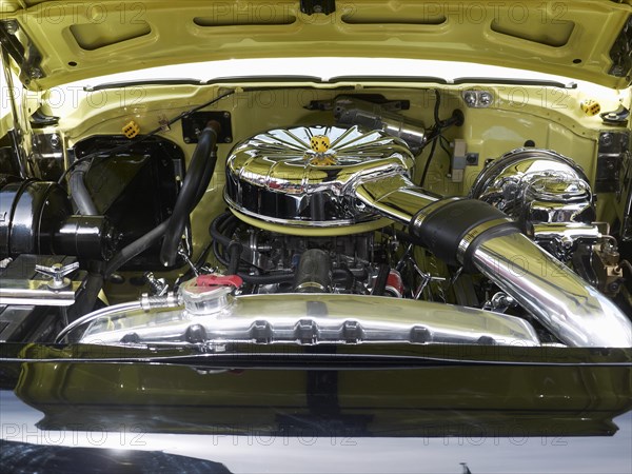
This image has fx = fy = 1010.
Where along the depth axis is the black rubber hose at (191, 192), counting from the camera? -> About 199 cm.
